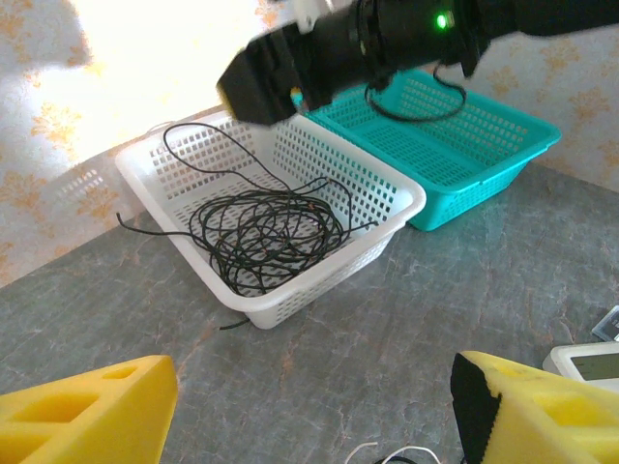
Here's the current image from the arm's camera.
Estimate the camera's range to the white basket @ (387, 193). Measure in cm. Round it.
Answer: roughly 47 centimeters
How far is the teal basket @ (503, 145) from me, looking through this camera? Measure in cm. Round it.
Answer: roughly 60 centimeters
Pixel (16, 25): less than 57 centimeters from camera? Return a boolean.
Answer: true
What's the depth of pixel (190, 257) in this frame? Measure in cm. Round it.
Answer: roughly 37 centimeters
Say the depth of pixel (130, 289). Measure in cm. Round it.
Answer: roughly 48 centimeters
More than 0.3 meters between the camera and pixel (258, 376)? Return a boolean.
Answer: true
